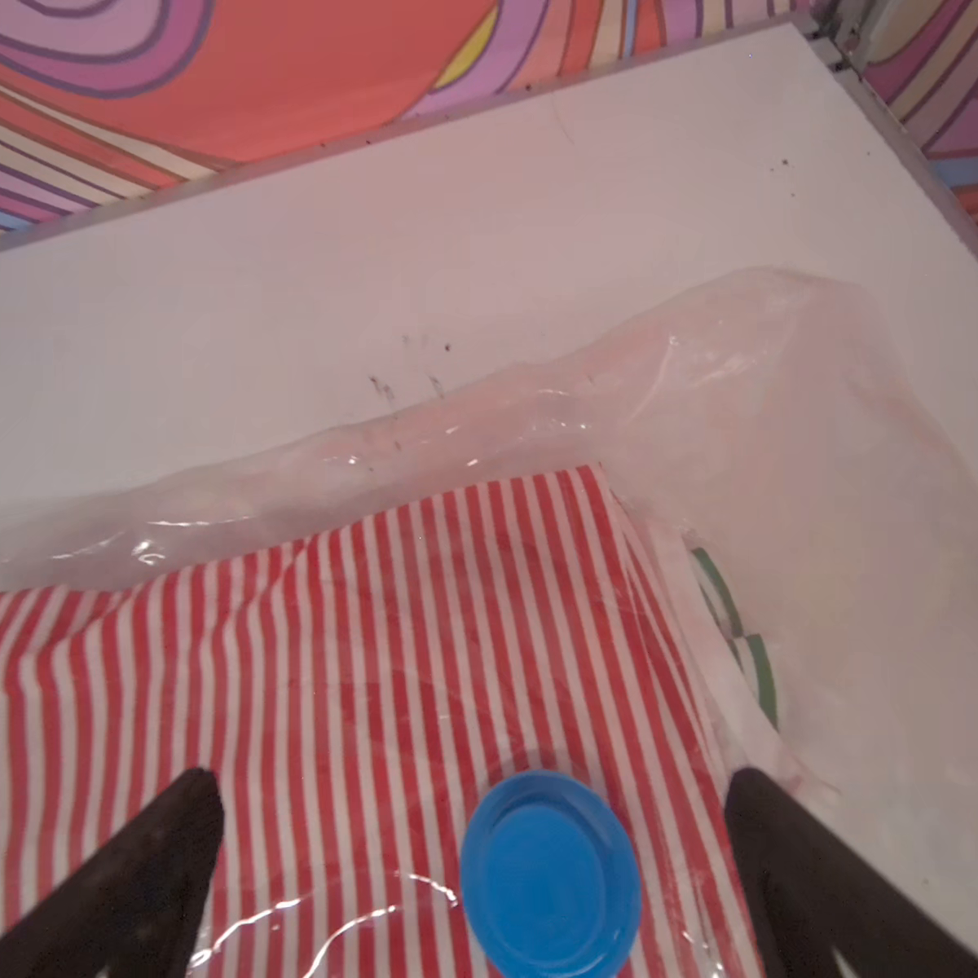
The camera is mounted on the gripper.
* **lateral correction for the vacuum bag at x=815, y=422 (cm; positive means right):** 16.0
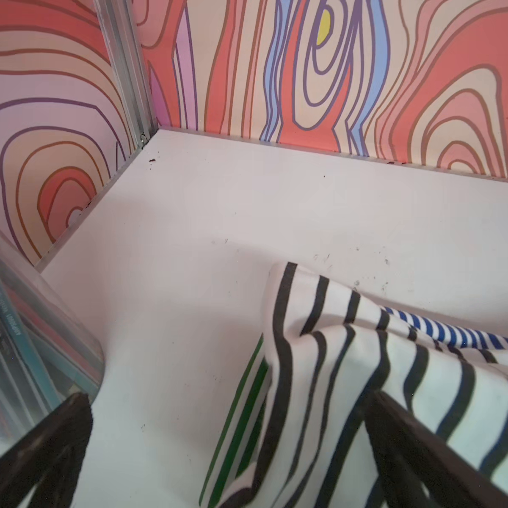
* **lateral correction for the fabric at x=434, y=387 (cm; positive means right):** 8.5
